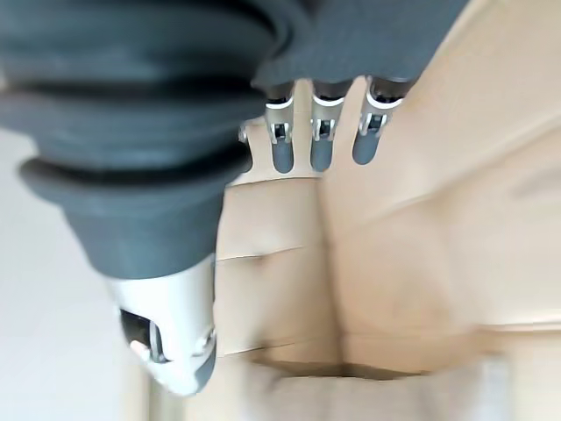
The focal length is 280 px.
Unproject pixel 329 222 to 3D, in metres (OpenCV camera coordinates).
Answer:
(0.177, -0.004, 0.792)

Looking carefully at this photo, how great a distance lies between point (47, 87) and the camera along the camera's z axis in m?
0.042

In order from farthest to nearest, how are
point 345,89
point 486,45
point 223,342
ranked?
point 223,342 → point 486,45 → point 345,89

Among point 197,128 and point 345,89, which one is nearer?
point 197,128

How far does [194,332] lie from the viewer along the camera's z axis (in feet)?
0.228

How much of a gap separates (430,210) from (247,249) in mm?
469

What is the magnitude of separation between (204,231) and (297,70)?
4.6 centimetres

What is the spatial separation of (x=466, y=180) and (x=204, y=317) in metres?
0.441

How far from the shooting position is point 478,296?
364mm

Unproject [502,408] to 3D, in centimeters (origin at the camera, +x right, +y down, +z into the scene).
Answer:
(24.8, 19.4, 28.7)

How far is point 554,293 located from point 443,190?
0.611ft

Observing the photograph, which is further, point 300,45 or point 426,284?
point 426,284

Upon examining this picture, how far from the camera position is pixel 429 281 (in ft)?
1.427

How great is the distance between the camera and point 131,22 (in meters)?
0.038

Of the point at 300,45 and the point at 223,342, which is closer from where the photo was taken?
the point at 300,45

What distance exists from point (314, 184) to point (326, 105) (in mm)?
676

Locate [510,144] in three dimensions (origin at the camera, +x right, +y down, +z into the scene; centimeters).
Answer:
(29.7, -9.7, 33.7)

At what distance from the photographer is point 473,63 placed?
1.253 feet

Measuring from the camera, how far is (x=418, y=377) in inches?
14.40

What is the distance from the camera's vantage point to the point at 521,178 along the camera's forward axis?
12.80 inches

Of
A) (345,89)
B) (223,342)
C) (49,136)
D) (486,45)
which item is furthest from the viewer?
(223,342)

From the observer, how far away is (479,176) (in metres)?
0.371

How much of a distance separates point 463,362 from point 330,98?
415 millimetres
